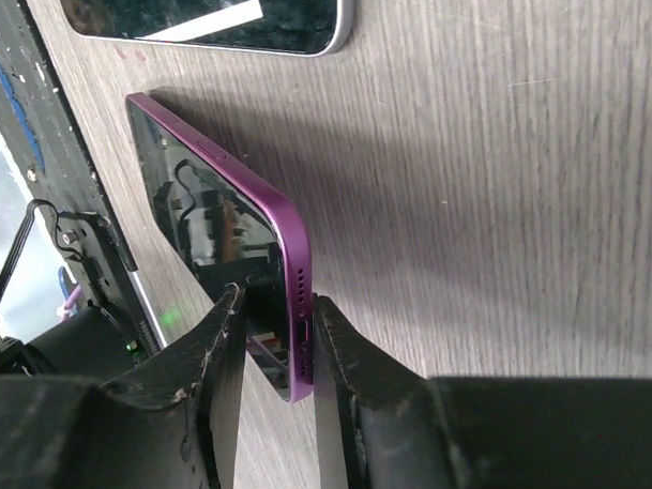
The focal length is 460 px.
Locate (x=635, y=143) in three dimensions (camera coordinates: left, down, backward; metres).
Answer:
(-0.071, -0.023, -0.113)

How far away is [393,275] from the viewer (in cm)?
17.4

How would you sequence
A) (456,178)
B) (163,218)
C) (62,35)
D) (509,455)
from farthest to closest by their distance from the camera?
(62,35) → (163,218) → (456,178) → (509,455)

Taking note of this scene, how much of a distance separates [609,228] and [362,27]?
87mm

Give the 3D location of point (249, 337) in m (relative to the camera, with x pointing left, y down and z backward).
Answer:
(0.025, 0.031, -0.152)

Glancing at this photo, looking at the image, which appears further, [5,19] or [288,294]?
[5,19]

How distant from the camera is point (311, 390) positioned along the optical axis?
0.468 feet

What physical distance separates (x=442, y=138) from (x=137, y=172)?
0.174 metres

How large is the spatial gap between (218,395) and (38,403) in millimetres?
58

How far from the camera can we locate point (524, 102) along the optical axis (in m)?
0.121

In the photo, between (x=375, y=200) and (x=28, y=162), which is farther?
(x=28, y=162)

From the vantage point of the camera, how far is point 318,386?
112 mm

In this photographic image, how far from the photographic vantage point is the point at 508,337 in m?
0.159

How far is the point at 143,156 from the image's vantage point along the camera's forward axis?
0.207 m

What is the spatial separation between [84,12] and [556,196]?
198 mm

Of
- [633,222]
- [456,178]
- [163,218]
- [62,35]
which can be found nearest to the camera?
[633,222]

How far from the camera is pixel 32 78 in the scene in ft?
0.872

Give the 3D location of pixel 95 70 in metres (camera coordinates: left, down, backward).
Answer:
(0.116, -0.088, -0.224)

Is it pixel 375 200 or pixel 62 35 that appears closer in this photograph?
pixel 375 200

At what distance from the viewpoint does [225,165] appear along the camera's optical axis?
0.456ft

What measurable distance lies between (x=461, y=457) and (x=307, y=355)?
0.343ft

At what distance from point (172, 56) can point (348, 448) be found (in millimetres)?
177

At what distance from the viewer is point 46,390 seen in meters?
0.032
